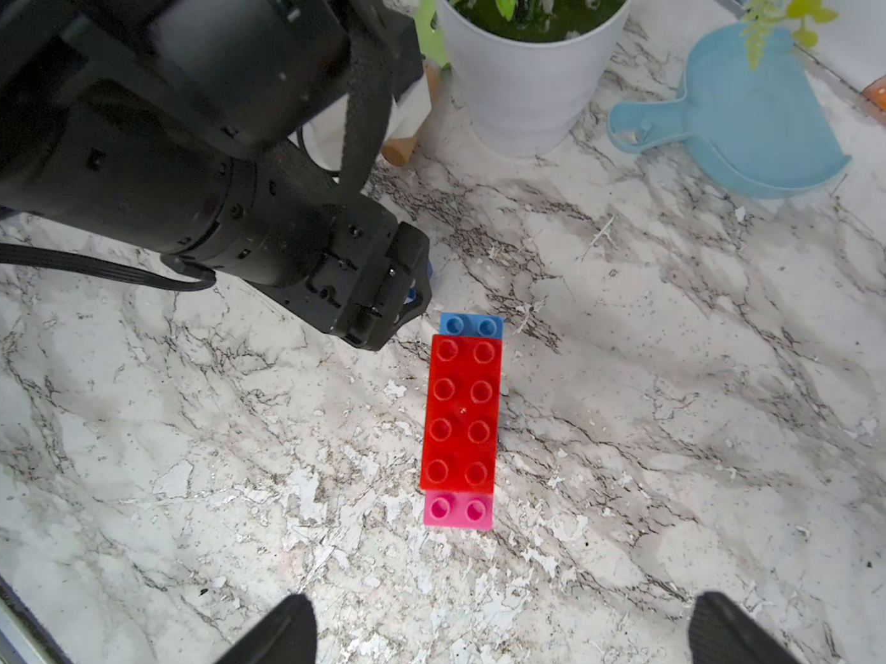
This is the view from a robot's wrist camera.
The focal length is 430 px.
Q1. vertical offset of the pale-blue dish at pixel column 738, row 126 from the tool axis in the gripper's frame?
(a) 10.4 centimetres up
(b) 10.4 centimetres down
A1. a

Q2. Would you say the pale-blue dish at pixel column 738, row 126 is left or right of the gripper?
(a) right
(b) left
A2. a

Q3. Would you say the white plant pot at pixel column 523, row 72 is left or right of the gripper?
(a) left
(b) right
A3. b

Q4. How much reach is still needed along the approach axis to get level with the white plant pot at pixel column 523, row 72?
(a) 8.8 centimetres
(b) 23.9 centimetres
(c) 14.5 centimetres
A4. b

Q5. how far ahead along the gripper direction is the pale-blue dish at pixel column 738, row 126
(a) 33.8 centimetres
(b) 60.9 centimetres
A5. a

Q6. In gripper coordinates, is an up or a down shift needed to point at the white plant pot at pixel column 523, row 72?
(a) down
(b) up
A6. b

